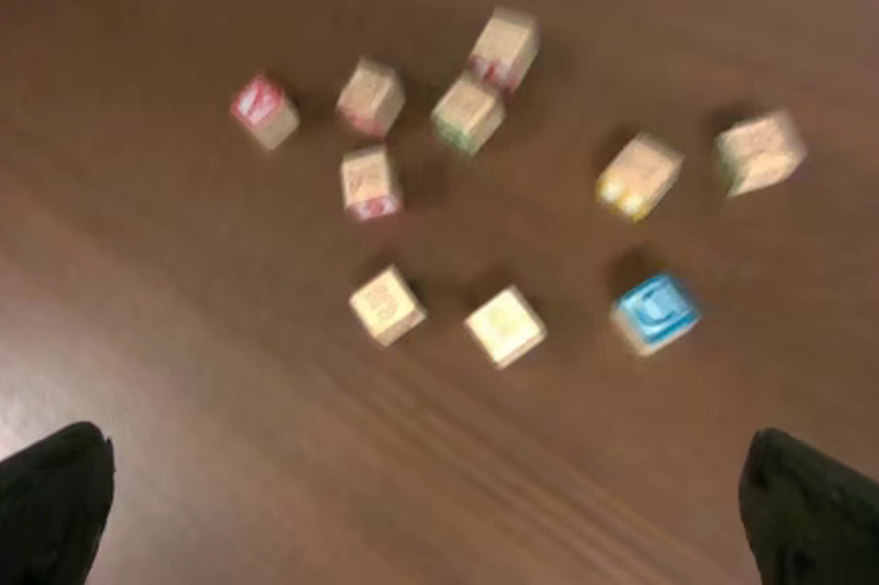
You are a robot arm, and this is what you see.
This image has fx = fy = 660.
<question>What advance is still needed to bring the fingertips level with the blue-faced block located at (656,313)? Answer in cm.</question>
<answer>Roughly 22.3 cm ahead of the tips.</answer>
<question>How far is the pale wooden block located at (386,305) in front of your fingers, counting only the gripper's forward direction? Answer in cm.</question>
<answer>About 25.5 cm, forward only.</answer>
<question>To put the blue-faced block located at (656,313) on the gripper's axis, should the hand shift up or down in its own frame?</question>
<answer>It's down in the gripper's frame.</answer>
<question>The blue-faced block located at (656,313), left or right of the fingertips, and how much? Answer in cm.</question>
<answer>About 12.1 cm right.</answer>
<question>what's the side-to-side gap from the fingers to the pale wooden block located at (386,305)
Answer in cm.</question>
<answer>Roughly 2.4 cm left.</answer>
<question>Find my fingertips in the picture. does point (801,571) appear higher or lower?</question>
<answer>In the picture, point (801,571) appears lower than the fingertips.</answer>
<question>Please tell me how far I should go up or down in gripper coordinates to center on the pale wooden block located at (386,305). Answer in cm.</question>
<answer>It's 13.3 cm down in the gripper's frame.</answer>
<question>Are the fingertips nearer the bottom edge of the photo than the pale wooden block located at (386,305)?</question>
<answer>Yes.</answer>
